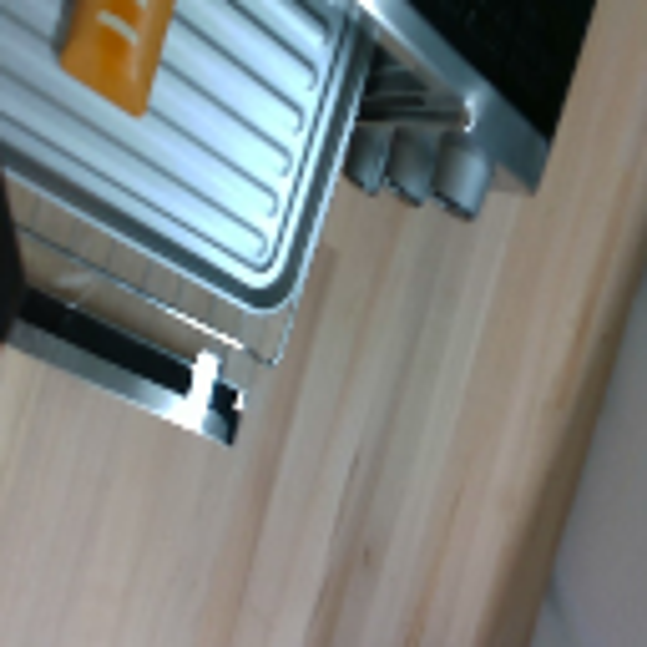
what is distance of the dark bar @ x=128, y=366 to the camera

Around 447 millimetres.

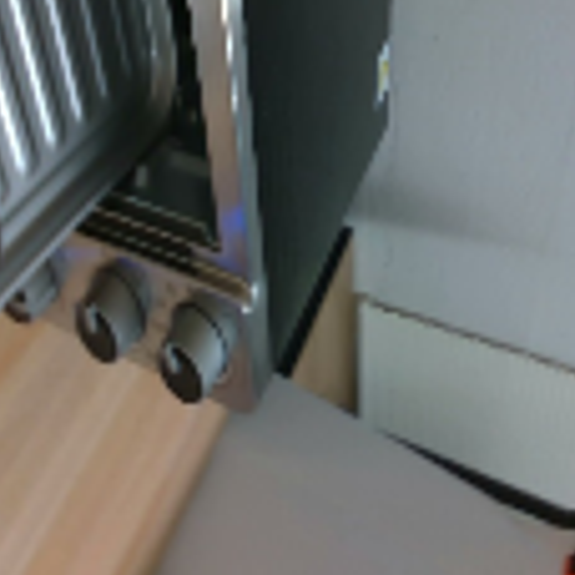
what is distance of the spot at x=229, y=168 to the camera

Around 313 millimetres.

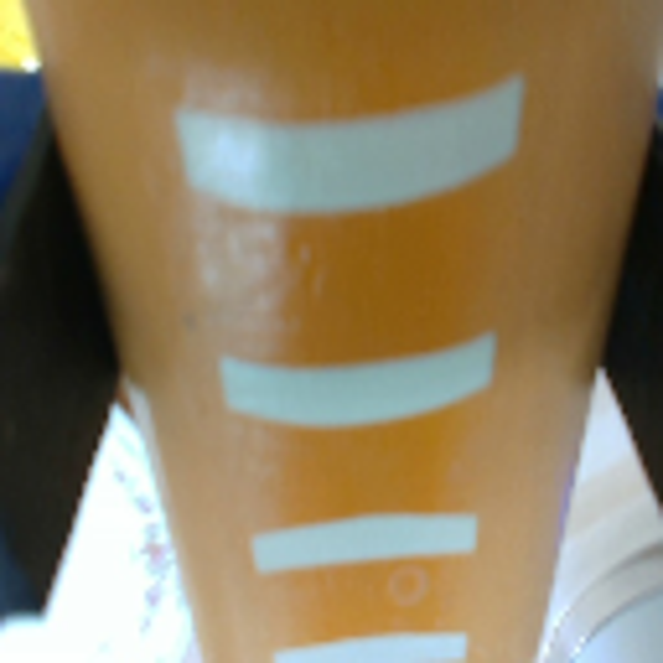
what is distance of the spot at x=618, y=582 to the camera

Around 484 millimetres.

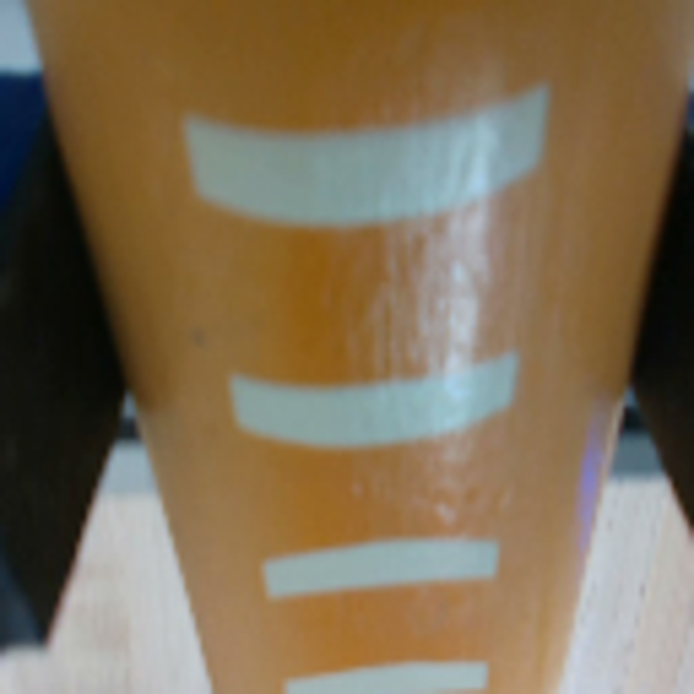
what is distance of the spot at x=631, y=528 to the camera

Around 329 millimetres.

